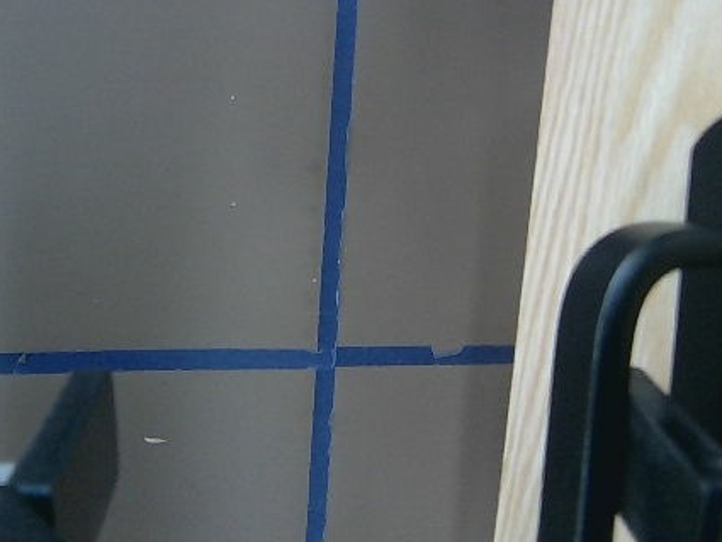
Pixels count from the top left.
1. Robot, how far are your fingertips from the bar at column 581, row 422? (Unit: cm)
roughly 5 cm
